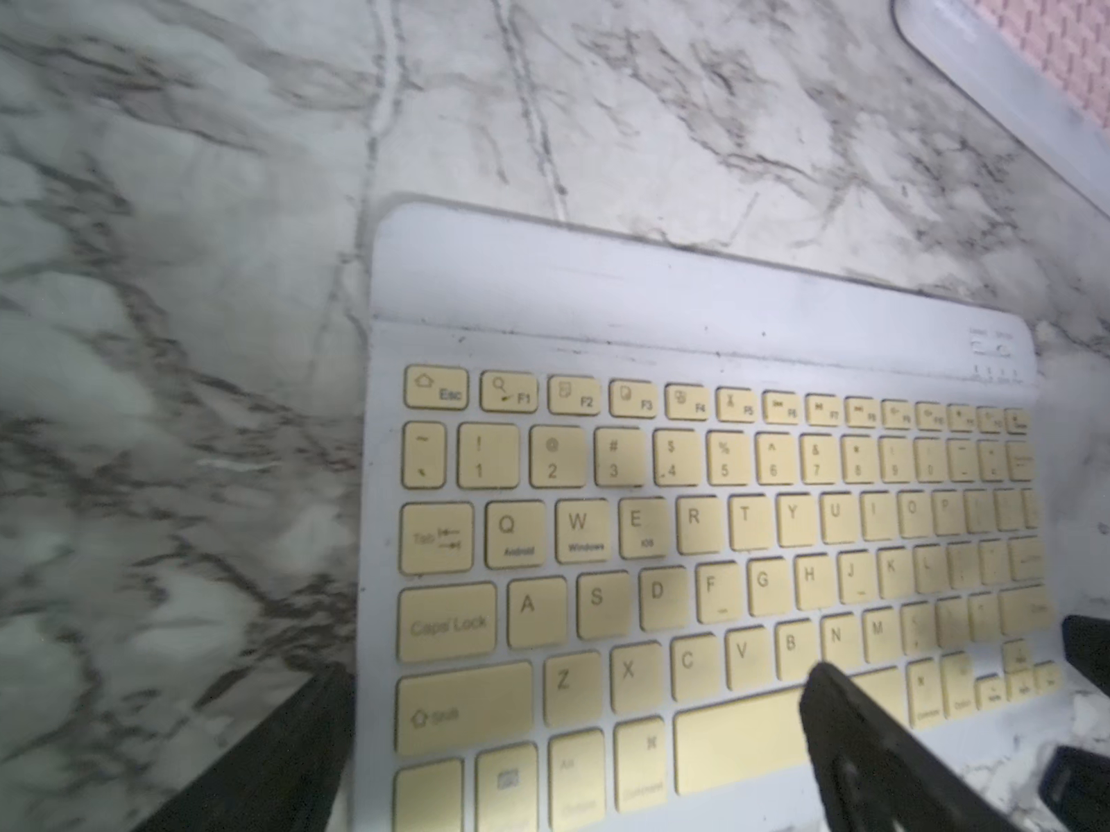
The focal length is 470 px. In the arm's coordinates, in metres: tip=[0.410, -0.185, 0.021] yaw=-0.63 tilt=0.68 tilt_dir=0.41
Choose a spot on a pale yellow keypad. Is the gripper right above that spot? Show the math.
Pale yellow keypad: pixel (434, 385)
Where the gripper would land: (560, 673)
Gap right in the picture: about -0.027 m
Gap up in the picture: about 0.058 m
Picture right, in the arm's axes = (cos(yaw), sin(yaw)) = (cos(-0.63), sin(-0.63)) = (0.808, -0.589)
Picture up, in the arm's axes = (-sin(yaw), cos(yaw)) = (0.589, 0.808)
Move = gap right * picture right + gap up * picture up = -0.027 * (0.808, -0.589) + 0.058 * (0.589, 0.808) = (0.012, 0.063) m
Target = tip + move = (0.410, -0.185) + (0.012, 0.063) = (0.422, -0.122) m
Distance to move = sqrt(0.012^2 + 0.063^2) = 0.064 m
Lined up (within 0.02 m)? 0.064 >= 0.02, so no
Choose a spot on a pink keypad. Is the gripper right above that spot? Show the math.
Pink keypad: pixel (1105, 53)
Where the gripper would land: (560, 673)
Gap right in the picture: about 0.277 m
Gap up in the picture: about 0.231 m
Picture right, in the arm's axes = (cos(yaw), sin(yaw)) = (cos(-0.63), sin(-0.63)) = (0.808, -0.589)
Picture up, in the arm's axes = (-sin(yaw), cos(yaw)) = (0.589, 0.808)
Move = gap right * picture right + gap up * picture up = 0.277 * (0.808, -0.589) + 0.231 * (0.589, 0.808) = (0.360, 0.023) m
Target = tip + move = (0.410, -0.185) + (0.360, 0.023) = (0.770, -0.162) m
Distance to move = sqrt(0.360^2 + 0.023^2) = 0.361 m
Lined up (within 0.02 m)? 0.361 >= 0.02, so no
